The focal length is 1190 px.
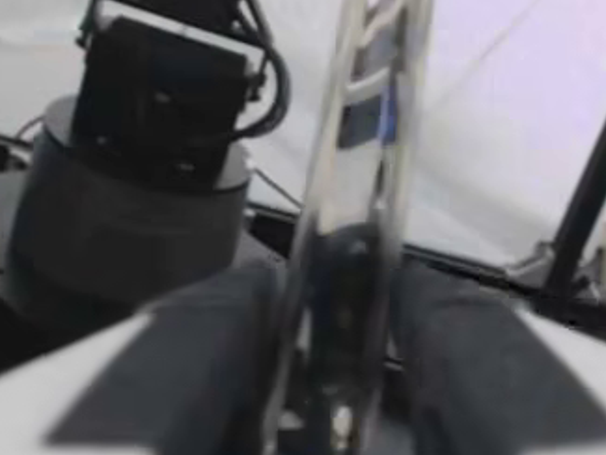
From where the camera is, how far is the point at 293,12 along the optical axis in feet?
2.944

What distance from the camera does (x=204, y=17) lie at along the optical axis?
582 mm

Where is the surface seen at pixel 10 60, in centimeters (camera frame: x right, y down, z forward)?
(-21.9, -12.5, 90.7)

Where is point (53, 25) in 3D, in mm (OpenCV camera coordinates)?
(-187, -152, 904)

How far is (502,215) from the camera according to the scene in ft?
2.984

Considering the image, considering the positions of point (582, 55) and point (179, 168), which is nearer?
point (179, 168)

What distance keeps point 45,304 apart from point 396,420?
0.203 meters

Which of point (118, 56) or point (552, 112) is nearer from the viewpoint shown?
point (118, 56)

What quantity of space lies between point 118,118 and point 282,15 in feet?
1.046

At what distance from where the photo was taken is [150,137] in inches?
23.99

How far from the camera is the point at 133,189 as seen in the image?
2.016 ft

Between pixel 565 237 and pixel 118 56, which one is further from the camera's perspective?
pixel 565 237

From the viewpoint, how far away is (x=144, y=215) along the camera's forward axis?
0.621m

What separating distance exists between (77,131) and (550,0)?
1.252ft

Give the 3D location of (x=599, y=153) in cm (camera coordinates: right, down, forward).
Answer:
(20.8, -5.2, 82.8)

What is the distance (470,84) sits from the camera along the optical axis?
2.902 ft

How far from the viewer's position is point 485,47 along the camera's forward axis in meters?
0.871

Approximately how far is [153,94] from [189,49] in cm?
3.0

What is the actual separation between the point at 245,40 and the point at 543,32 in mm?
334

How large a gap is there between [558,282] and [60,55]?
41.2cm

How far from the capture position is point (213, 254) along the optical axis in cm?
65.3
